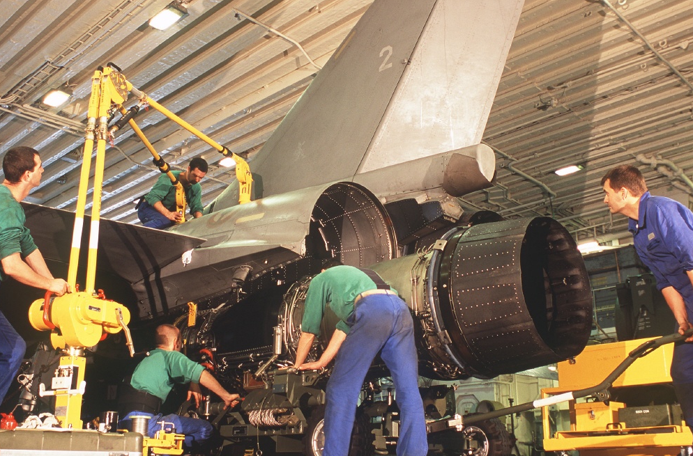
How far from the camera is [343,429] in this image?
4189mm

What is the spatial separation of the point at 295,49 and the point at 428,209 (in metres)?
4.76

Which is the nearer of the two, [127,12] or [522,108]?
[127,12]

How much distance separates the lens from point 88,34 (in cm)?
857

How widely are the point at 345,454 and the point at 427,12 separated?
11.9 ft

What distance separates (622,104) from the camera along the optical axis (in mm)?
10522

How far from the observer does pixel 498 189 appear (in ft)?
44.0

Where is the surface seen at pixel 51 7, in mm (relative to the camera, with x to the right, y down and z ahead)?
(-3469, -2603, 8128)

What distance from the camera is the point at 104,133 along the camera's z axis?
4.82 metres

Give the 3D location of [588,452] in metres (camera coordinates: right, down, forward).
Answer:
(2.15, 1.99, 6.12)

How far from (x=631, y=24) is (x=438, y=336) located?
18.8 feet

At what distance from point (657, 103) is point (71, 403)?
950 centimetres

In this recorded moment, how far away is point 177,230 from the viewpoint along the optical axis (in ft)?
22.0

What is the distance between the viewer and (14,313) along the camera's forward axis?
22.5 feet

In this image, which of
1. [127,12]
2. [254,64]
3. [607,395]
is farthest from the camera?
[254,64]

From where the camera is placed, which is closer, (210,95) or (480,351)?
(480,351)

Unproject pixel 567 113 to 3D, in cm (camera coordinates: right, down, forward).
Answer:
(345, -179, 1077)

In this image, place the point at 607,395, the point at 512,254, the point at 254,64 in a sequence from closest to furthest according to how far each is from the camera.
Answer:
the point at 512,254, the point at 607,395, the point at 254,64

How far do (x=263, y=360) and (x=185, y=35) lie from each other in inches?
196

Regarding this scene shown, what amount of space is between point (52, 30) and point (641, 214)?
735 centimetres

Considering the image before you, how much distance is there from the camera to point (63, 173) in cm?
1279

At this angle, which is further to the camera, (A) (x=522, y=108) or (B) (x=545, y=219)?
(A) (x=522, y=108)

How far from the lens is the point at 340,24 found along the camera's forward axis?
8824 mm
